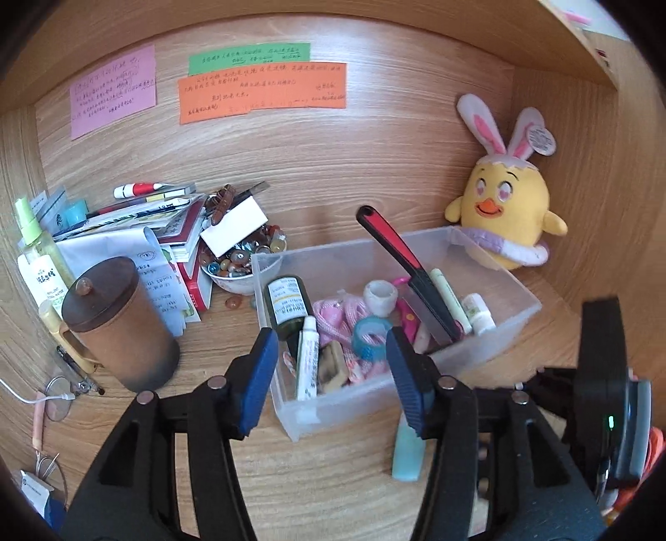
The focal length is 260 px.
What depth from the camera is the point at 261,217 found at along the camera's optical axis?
265mm

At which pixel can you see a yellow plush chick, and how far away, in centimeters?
[503, 216], 28.9 centimeters

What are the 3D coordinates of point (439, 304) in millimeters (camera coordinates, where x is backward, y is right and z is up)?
(-246, 109, -35)

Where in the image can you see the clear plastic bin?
(490, 345)

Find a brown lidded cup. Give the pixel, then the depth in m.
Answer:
(120, 324), 0.144 m

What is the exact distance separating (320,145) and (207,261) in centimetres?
20.2

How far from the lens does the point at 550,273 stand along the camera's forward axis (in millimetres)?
323

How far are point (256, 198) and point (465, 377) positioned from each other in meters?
0.33

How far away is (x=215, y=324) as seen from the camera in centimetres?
27.1

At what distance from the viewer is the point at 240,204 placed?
0.25 meters

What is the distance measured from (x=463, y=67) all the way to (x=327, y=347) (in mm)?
431

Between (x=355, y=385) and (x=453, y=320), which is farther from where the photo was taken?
(x=453, y=320)

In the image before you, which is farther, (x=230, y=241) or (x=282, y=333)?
(x=230, y=241)

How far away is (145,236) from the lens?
0.17m

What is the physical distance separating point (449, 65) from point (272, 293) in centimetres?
39.8

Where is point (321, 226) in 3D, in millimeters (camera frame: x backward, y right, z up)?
(-372, -17, 63)

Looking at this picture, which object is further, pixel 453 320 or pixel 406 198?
pixel 406 198

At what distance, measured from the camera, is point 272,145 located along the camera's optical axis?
288 millimetres

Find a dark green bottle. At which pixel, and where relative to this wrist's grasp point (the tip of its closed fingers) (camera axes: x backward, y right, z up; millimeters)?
(289, 304), offset (-87, -37, 5)

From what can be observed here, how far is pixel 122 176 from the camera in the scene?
23.6 centimetres

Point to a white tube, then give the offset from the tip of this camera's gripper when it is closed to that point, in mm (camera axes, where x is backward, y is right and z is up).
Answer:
(307, 358), offset (-54, -19, -32)

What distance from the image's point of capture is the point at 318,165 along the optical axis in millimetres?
320
